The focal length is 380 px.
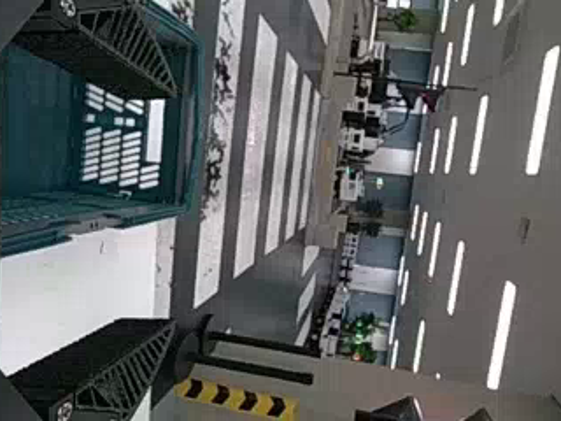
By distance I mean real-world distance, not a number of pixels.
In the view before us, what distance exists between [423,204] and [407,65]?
5908 mm

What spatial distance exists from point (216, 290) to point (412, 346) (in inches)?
298.65

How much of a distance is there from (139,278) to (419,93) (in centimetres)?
620.2

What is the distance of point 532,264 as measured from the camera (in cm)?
338.9

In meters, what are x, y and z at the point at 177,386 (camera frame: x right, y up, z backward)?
(-0.672, -1.171, -2.594)

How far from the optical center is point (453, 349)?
5.618 m

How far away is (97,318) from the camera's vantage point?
1.899ft

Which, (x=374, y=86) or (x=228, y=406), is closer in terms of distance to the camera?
(x=228, y=406)

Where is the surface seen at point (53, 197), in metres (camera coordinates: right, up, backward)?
(-0.238, 0.014, -0.424)

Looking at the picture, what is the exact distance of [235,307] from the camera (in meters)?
3.568

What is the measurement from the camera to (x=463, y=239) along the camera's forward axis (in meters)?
5.984

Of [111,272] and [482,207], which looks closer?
[111,272]

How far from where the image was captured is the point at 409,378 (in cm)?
291.8

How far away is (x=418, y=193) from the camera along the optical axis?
40.841ft

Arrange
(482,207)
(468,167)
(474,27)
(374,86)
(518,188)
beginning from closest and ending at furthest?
(518,188), (482,207), (468,167), (474,27), (374,86)

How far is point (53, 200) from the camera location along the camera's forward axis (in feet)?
1.289

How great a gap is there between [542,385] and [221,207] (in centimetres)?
295.2
